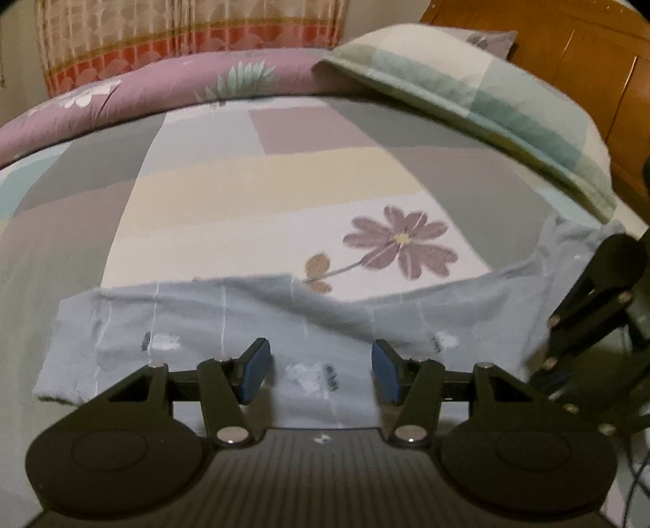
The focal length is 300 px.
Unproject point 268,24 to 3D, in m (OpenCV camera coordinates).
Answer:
(-0.385, -1.763, 1.577)

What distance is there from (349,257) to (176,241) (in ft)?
0.500

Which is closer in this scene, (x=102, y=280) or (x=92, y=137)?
(x=102, y=280)

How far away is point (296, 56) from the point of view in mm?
578

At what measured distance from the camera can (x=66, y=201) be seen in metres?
0.286

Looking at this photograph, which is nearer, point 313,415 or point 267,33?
point 313,415

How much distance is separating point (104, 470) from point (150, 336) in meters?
0.162

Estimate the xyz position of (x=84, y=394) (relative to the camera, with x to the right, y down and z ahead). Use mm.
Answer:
(-155, 78, 140)

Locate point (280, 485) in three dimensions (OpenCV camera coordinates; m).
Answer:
(-0.007, 0.036, 0.043)

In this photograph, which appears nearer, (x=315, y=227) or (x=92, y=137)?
(x=315, y=227)

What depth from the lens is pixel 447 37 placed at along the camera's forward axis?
1.678 ft

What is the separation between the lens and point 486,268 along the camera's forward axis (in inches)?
10.00

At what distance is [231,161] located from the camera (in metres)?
0.356

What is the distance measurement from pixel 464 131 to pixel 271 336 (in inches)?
22.66

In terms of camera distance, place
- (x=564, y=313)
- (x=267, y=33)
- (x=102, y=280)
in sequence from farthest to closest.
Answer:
1. (x=267, y=33)
2. (x=102, y=280)
3. (x=564, y=313)

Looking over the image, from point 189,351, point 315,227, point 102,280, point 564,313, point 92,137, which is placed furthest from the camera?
point 92,137

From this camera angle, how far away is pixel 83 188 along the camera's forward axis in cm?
30.8

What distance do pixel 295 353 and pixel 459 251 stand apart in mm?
183

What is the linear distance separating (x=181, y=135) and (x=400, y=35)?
1.730ft

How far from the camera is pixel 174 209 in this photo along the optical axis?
0.912 ft

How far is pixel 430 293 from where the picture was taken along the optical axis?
23.0 centimetres

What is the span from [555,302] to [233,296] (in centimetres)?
28.8

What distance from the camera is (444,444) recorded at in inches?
2.03
